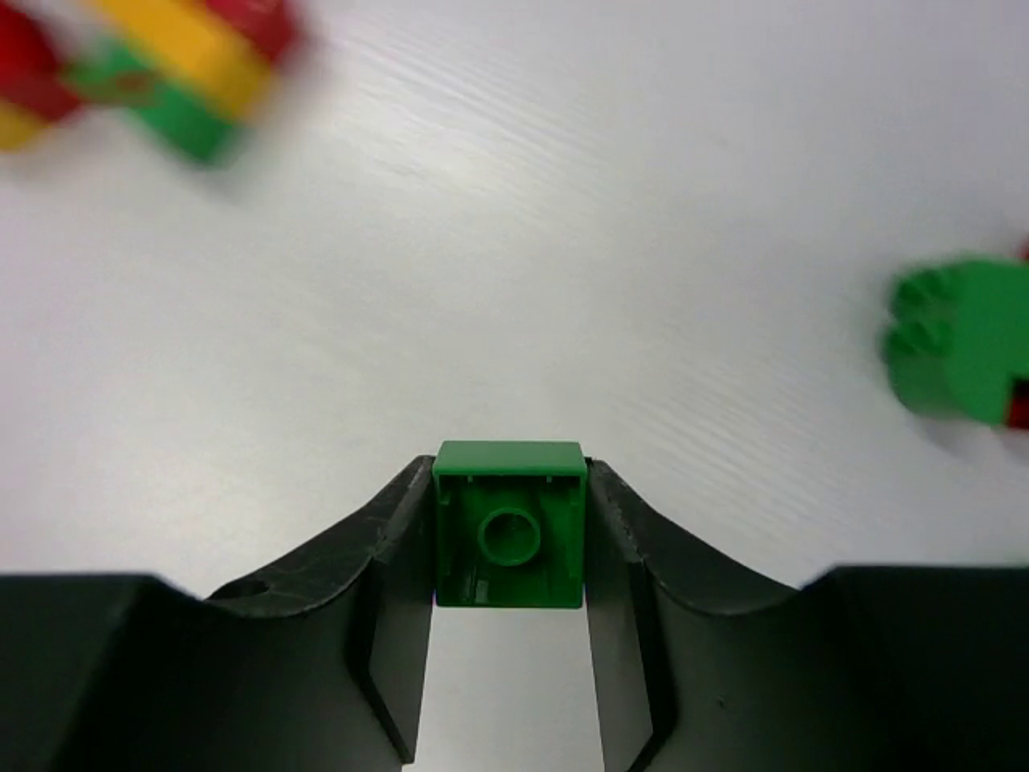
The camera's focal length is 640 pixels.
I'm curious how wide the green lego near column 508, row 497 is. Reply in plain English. The breadth of the green lego near column 508, row 497 is about 29 millimetres.
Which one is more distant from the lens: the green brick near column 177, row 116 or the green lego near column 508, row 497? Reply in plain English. Comparing how far the green brick near column 177, row 116 and the green lego near column 508, row 497 are from the camera, the farther is the green brick.
